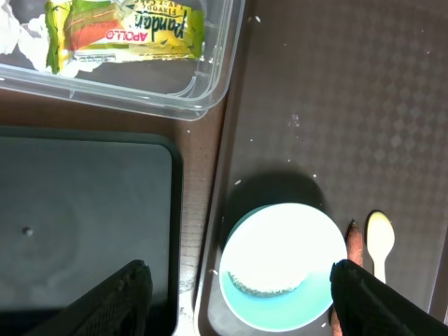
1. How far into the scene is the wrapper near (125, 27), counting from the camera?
about 24.9 cm
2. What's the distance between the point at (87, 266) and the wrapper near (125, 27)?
about 21.5 cm
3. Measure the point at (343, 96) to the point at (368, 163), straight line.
about 7.7 cm
